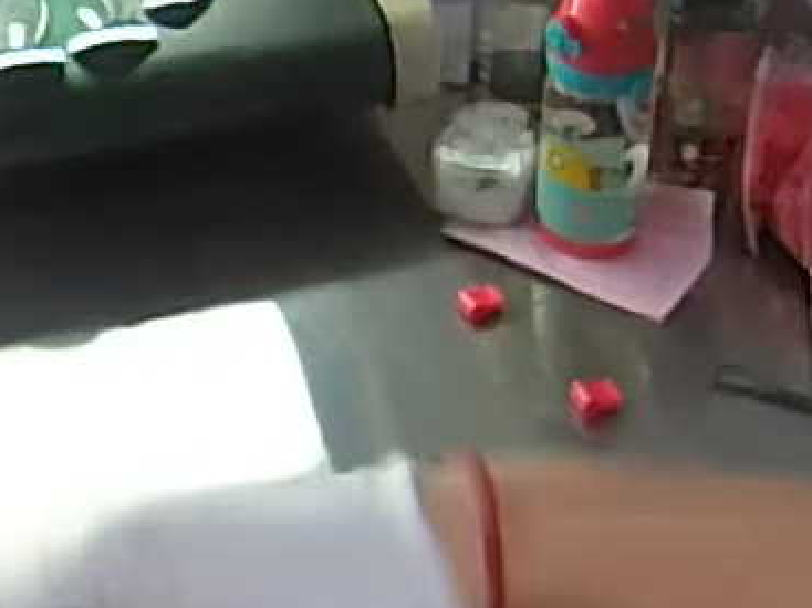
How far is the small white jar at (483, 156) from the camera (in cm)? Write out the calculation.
Opposite edges: (485, 98), (485, 230)
True span ≈ 9.7 cm
Apparent span = 230 - 98 = 132 px
Focal length ≈ 1420 px
Depth = focal length * true span / apparent span = 1420 * 9.7 / 132 = 104.3 cm
